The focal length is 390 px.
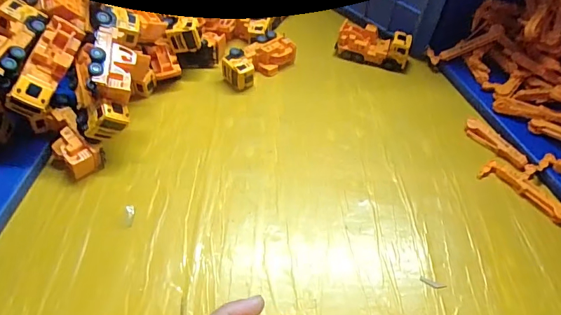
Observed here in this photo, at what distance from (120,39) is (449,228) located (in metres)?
0.411

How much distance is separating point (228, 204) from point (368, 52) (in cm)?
31.0

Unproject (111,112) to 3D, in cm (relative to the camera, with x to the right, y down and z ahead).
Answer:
(-17.6, -4.7, 41.1)

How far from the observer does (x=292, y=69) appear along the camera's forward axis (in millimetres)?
568

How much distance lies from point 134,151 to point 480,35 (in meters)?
0.489

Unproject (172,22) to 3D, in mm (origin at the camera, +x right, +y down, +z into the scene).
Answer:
(-139, -176, 509)

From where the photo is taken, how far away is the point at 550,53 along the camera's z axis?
0.527 m

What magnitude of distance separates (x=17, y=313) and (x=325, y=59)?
47.2 centimetres

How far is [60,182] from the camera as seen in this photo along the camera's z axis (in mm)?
438

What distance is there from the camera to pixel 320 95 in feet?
1.752

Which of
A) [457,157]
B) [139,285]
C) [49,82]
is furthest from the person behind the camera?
[457,157]

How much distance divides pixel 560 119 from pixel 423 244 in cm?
25.3

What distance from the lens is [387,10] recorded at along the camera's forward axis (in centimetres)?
58.2

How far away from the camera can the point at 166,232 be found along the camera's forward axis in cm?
40.5

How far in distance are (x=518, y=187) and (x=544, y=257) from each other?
83mm

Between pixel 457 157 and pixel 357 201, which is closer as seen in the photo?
pixel 357 201

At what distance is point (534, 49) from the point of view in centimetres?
53.5

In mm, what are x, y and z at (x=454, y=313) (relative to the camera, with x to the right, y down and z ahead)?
(162, 146, 366)

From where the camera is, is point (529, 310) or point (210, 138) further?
point (210, 138)

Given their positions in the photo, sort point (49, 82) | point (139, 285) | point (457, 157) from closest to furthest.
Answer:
point (139, 285) < point (49, 82) < point (457, 157)

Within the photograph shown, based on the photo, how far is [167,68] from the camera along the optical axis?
516mm

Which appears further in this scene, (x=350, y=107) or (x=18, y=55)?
(x=350, y=107)

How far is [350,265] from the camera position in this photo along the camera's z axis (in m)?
0.389
